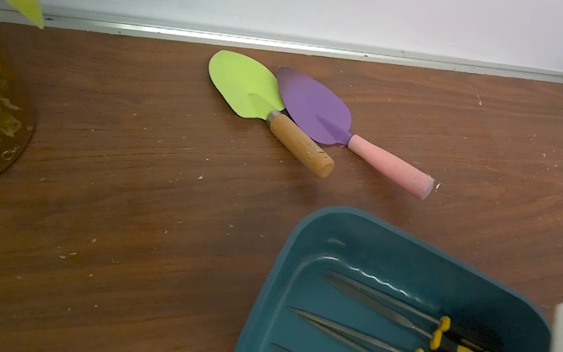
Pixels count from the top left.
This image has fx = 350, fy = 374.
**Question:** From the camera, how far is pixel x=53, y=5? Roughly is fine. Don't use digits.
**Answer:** Forty-three centimetres

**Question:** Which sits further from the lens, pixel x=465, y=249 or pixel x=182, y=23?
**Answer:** Pixel x=182, y=23

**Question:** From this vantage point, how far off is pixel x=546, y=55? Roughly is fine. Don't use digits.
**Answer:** Fifty-five centimetres

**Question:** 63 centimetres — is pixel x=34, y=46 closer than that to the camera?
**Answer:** Yes

